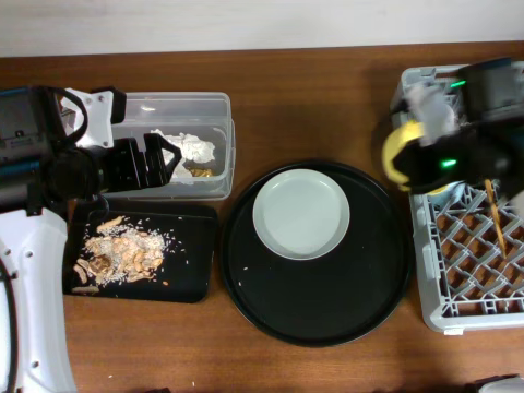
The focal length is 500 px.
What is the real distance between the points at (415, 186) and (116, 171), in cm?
36.6
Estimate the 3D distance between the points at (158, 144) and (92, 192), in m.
0.097
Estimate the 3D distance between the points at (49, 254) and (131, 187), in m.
0.181
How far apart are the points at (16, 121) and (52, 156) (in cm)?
5.7
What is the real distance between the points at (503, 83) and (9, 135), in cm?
50.1
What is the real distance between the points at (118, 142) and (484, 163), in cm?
42.0
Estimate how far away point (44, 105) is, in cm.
52.2
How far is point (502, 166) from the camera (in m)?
0.463
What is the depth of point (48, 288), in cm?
43.3
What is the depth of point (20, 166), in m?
0.454
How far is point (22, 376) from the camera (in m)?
0.391
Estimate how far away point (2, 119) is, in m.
0.497
